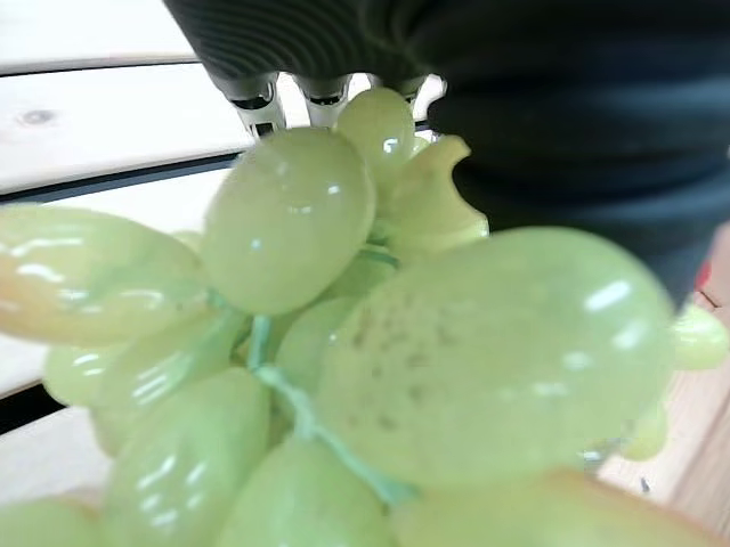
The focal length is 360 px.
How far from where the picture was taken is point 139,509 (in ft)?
0.26

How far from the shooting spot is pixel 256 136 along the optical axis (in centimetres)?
12.0

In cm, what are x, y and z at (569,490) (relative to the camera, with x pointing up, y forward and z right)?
(-3.1, 5.6, 3.1)

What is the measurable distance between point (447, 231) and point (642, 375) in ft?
0.22

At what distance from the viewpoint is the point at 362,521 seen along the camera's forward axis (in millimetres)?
78

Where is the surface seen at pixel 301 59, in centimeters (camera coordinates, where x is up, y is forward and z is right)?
(5.9, 8.9, -1.8)

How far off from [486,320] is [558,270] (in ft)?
0.05

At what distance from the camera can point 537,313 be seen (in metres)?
0.07

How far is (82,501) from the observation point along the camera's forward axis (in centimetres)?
7.9

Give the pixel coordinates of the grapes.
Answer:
(342, 343)

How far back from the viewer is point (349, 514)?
78mm

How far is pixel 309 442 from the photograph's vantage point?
0.09 m

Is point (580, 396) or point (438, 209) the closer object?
point (580, 396)

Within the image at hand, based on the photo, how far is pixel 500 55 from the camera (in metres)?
0.06

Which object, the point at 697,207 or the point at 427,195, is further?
the point at 427,195

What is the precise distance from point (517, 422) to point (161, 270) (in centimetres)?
9.7

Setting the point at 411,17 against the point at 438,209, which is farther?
the point at 438,209
